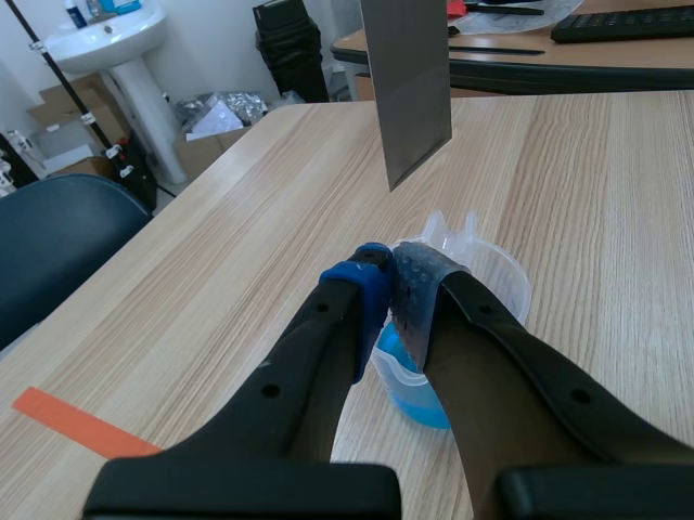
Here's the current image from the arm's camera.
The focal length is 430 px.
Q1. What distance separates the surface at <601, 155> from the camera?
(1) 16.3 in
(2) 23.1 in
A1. (1)

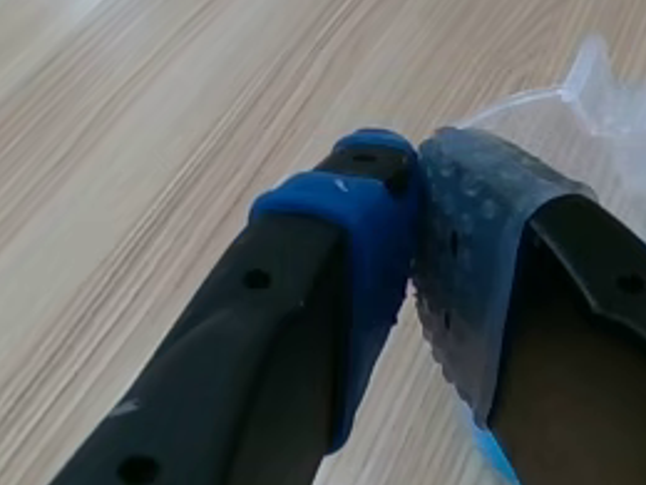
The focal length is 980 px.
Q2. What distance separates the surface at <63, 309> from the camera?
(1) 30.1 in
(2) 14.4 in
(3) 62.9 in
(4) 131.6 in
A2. (2)

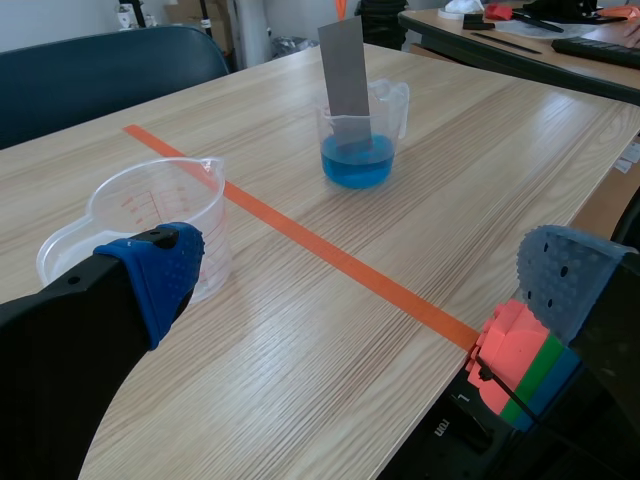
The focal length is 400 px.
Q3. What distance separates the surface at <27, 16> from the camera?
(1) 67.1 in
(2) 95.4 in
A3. (1)

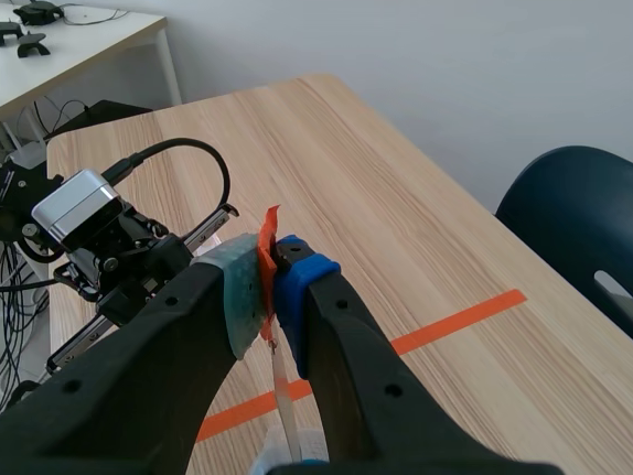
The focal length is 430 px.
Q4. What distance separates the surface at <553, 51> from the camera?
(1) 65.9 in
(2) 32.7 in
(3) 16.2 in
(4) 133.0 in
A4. (2)

